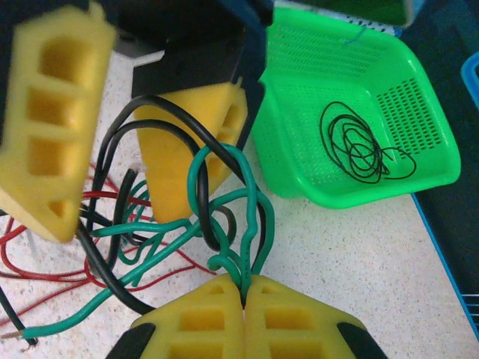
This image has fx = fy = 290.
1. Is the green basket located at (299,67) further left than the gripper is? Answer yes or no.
No.
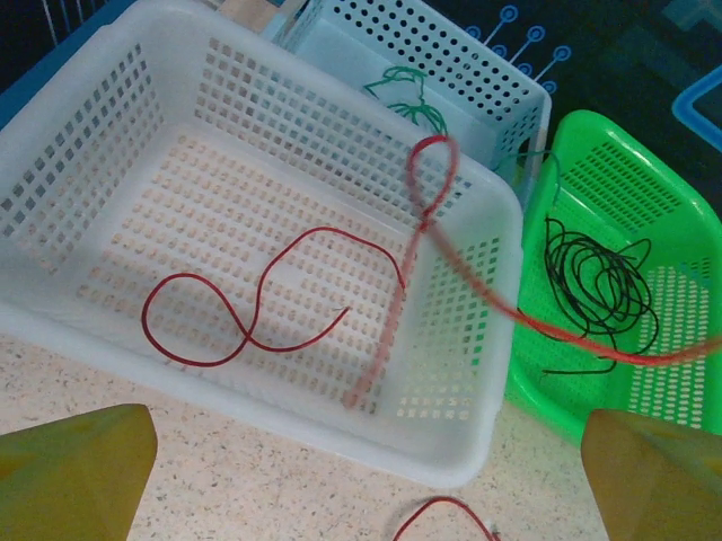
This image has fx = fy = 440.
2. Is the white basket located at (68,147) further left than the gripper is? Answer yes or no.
Yes.
